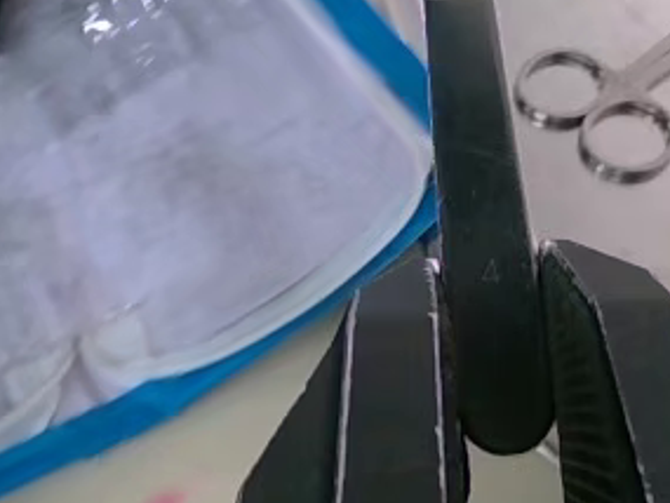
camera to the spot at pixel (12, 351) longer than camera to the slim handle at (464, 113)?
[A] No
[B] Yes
[B]
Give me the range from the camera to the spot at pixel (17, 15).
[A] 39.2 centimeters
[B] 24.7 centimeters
[B]
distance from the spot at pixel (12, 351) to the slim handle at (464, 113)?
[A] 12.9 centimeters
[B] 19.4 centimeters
[A]
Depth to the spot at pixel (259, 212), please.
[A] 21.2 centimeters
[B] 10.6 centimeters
[A]
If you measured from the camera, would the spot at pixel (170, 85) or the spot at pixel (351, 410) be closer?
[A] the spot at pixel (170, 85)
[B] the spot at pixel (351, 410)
[B]
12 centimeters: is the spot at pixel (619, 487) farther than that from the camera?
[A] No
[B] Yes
[A]
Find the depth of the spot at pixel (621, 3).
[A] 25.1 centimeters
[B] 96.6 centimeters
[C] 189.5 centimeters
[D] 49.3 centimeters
[A]
